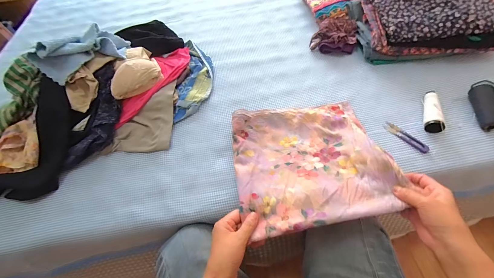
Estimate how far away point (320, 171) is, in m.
0.433
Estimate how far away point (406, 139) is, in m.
0.521
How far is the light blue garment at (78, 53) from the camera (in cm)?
57.9
